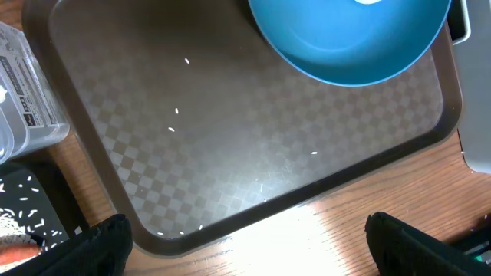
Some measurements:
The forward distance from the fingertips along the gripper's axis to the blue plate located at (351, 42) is 22 centimeters.
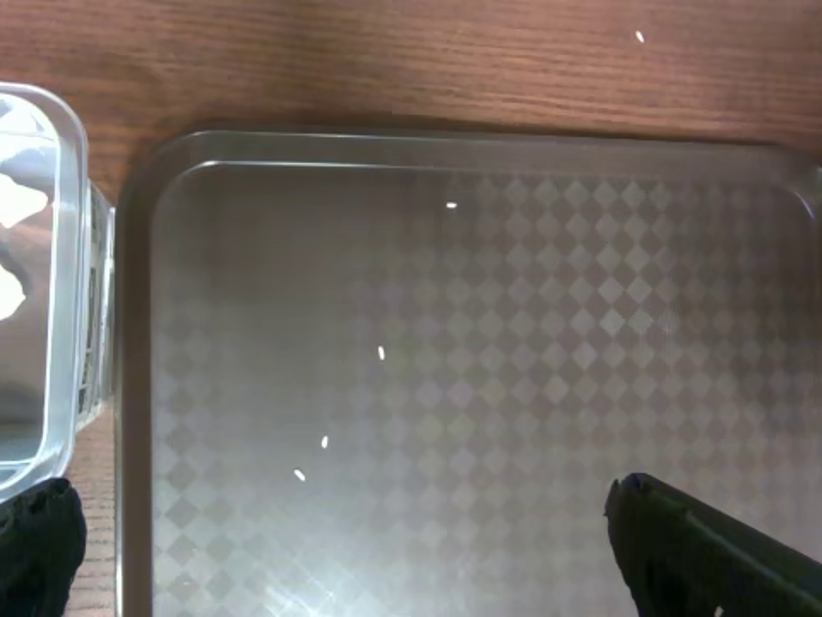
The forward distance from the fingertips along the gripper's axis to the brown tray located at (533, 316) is 20 centimeters.
